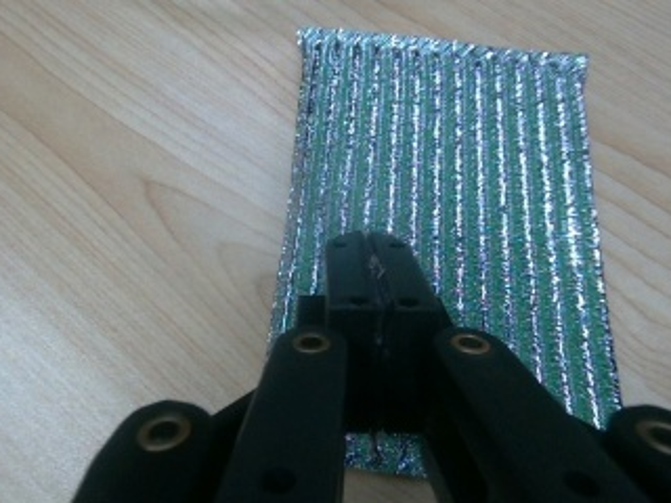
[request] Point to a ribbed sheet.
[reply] 462,147
